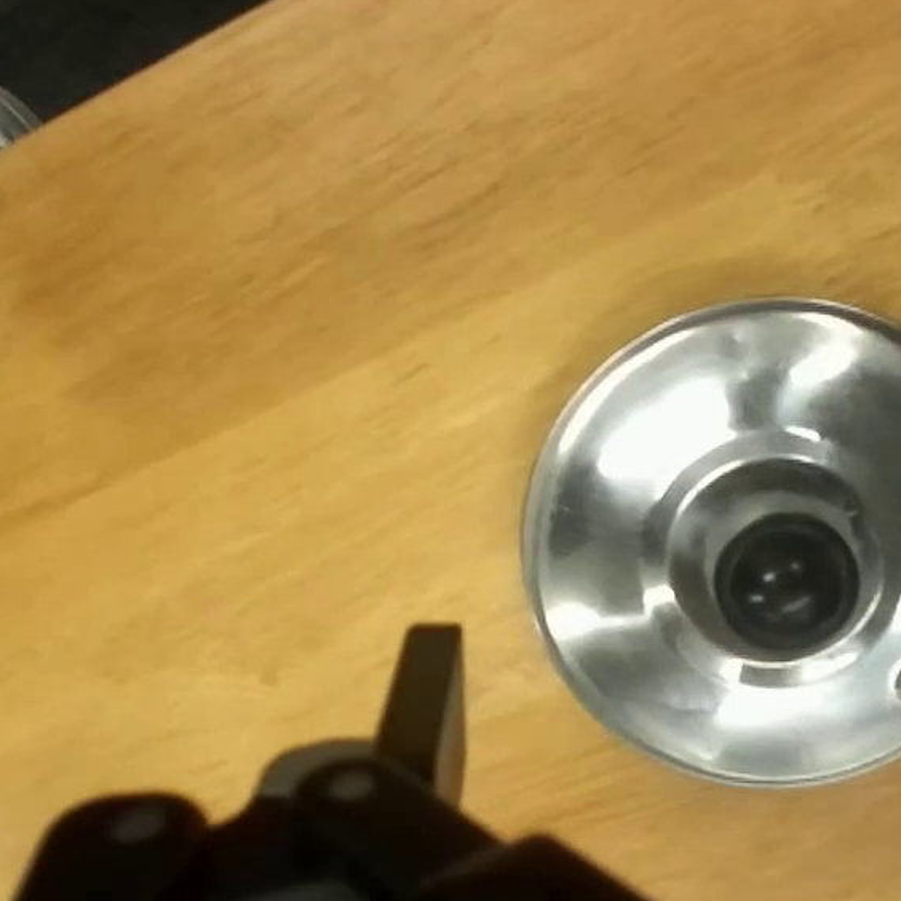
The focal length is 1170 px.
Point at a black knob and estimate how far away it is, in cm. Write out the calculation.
Location: (788, 559)
Endpoints: (736, 634), (836, 533)
Size in pixels = √((836 - 736)² + (634 - 533)²) = 142 px
Real size ≈ 2.5 cm
Depth = focal length × real size / size in pixels = 1170 × 2.5 / 142 = 20.6 cm
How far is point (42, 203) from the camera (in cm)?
23.0
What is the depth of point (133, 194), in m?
0.228
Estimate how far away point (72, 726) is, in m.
0.255
